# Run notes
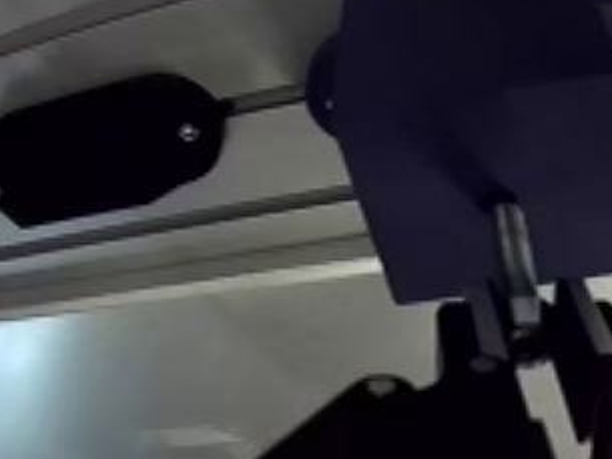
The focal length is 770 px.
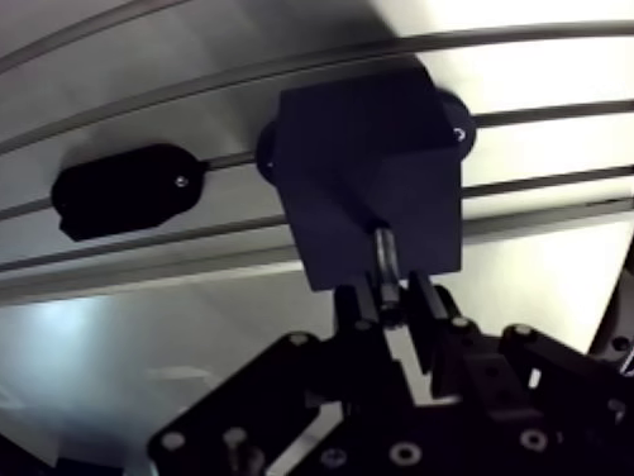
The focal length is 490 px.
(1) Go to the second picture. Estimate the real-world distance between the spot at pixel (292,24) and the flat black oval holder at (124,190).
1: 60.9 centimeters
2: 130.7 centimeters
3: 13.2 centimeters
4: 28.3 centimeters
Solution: 3
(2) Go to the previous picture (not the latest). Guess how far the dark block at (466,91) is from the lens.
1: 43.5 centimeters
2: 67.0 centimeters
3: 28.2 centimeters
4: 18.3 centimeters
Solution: 4
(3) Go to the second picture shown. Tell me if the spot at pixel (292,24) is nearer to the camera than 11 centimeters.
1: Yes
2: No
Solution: 2
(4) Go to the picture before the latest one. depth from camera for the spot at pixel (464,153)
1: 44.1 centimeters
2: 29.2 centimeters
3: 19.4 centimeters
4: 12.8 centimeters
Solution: 3
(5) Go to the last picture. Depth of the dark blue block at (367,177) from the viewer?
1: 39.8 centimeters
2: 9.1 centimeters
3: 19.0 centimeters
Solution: 3
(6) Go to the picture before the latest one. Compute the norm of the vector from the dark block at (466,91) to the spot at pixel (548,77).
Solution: 2.0 centimeters
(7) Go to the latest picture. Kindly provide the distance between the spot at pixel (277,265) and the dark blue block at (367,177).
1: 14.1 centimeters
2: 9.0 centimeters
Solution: 1
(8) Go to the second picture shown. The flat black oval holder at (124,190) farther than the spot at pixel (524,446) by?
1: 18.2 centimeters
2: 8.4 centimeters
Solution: 1
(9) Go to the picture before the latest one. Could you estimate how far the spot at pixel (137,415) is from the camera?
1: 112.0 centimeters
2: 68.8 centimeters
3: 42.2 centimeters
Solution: 3
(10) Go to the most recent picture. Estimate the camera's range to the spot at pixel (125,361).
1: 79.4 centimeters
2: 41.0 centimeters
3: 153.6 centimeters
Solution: 2
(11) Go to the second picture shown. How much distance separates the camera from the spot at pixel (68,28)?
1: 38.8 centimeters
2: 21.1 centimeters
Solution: 2
